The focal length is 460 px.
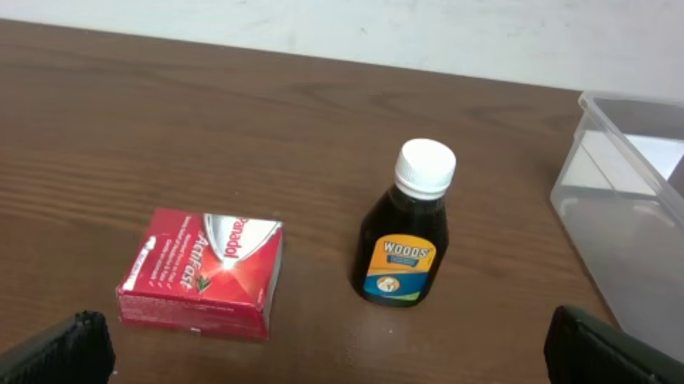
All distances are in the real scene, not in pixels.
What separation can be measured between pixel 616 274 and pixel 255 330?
0.804 ft

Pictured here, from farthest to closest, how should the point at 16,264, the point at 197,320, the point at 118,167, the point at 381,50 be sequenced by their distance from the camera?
the point at 381,50
the point at 118,167
the point at 16,264
the point at 197,320

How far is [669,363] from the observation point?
0.071 metres

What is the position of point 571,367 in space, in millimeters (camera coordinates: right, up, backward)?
(43, -33, -90)

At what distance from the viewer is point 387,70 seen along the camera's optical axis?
1.948 ft

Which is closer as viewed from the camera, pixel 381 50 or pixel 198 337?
pixel 198 337

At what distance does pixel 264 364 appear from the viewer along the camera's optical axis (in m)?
0.263

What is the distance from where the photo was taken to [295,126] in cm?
46.2

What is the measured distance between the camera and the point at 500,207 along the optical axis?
1.328 ft

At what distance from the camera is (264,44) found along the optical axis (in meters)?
0.590

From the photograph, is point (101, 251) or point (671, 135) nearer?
point (101, 251)

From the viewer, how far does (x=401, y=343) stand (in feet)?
0.943

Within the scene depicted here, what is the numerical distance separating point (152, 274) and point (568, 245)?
12.28 inches

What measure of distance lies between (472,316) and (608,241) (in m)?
0.119

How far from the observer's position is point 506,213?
39.9cm

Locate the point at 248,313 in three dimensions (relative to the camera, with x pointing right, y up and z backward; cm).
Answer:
(-5.2, -6.8, -25.7)

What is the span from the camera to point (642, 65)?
59.4 cm

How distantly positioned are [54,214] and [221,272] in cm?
15.6

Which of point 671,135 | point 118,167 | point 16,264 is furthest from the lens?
point 671,135

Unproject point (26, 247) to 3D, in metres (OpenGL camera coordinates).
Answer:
(-0.214, -0.038, -0.300)

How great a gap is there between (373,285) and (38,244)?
0.228 meters

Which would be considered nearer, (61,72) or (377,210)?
(377,210)

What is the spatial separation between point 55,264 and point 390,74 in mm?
433
